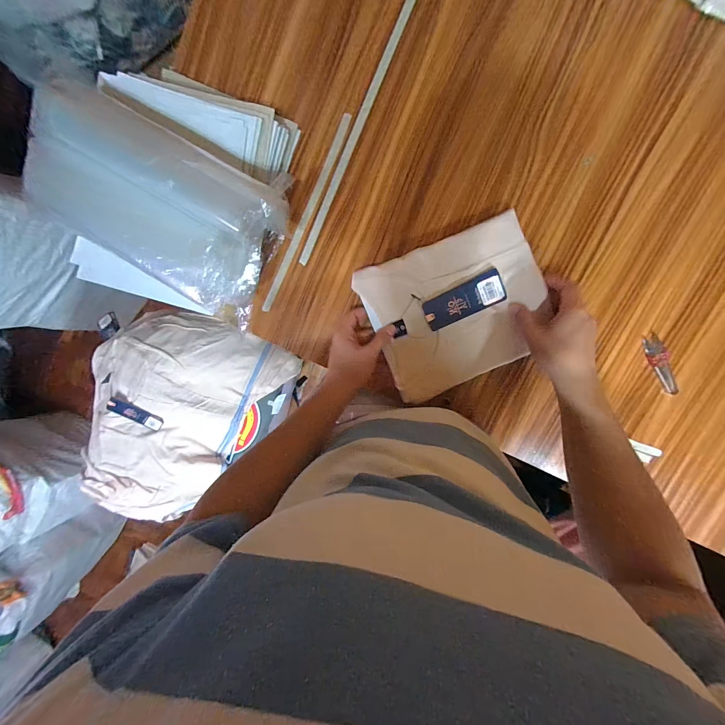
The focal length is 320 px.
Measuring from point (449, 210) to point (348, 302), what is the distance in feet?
0.677

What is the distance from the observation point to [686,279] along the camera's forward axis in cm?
46.9

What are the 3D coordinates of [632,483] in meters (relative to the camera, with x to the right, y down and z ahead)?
(0.297, 0.133, 0.346)

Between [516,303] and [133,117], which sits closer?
[133,117]

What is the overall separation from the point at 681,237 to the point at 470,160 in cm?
32.9

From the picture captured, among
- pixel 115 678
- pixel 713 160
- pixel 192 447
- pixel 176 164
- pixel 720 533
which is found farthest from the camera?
pixel 192 447

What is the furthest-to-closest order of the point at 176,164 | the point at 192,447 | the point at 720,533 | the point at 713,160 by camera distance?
the point at 192,447 → the point at 720,533 → the point at 713,160 → the point at 176,164

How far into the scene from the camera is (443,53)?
1.460 ft

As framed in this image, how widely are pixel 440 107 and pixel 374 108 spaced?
9.7 centimetres

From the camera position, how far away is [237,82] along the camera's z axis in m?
0.463

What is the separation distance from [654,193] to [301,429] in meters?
0.606

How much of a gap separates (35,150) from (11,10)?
31.01 inches

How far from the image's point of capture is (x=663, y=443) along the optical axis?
19.99 inches

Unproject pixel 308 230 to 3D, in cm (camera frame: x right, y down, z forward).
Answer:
(-8.5, -20.7, 49.5)

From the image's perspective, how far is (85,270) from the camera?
453 millimetres

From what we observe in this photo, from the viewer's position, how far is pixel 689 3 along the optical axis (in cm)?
41.3

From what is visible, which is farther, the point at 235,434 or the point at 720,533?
the point at 235,434

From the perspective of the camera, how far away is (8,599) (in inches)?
36.71

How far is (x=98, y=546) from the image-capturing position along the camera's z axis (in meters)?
1.318

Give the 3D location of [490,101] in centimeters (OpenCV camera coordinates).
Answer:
(18.4, -37.6, 45.4)

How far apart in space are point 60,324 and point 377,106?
1242mm

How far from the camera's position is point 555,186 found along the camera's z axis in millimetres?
464

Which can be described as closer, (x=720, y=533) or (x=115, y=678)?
(x=115, y=678)
